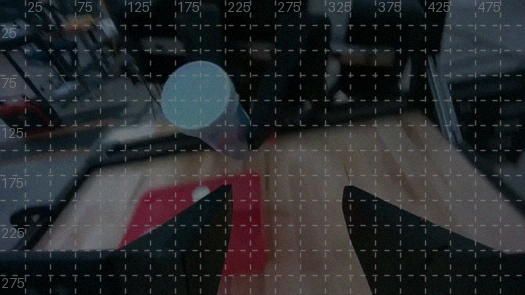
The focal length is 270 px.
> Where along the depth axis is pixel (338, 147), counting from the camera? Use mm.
478mm
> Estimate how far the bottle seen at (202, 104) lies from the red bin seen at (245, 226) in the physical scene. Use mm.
320mm
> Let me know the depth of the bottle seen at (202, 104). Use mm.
90mm
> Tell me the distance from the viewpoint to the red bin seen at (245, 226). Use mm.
385mm
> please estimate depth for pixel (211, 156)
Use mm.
540mm
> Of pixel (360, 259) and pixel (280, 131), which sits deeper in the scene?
pixel (280, 131)
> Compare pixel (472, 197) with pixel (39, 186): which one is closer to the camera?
pixel (472, 197)
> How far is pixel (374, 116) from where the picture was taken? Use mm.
525mm
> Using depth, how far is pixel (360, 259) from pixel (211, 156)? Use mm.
471mm
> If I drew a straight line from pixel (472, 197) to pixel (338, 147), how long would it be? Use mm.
204mm
